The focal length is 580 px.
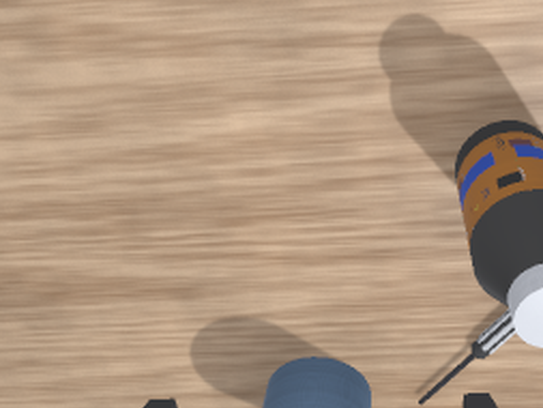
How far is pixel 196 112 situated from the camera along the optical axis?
308 mm

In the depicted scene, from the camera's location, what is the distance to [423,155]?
0.970 feet

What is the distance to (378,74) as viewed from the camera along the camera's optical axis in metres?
0.280

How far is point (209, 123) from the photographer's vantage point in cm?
30.9

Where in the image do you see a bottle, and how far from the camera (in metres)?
(529, 232), 0.203 metres

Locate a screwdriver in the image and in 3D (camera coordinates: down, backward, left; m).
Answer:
(479, 348), at (0.090, -0.339, -0.130)

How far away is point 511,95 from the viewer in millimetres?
272

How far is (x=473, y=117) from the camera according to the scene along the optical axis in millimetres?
281
